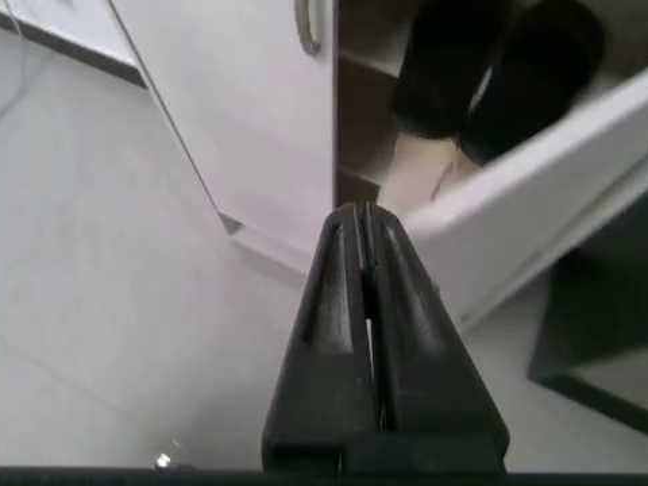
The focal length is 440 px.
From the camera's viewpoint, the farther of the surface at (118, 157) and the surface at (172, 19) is the surface at (118, 157).
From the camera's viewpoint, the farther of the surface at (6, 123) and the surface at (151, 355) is the surface at (6, 123).
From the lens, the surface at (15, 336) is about 1.1 m away.
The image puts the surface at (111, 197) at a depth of 1.3 m.
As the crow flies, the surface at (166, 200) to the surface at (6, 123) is 0.7 m.
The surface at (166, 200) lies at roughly 1.3 m from the camera.
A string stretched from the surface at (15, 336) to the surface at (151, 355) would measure 0.4 m.
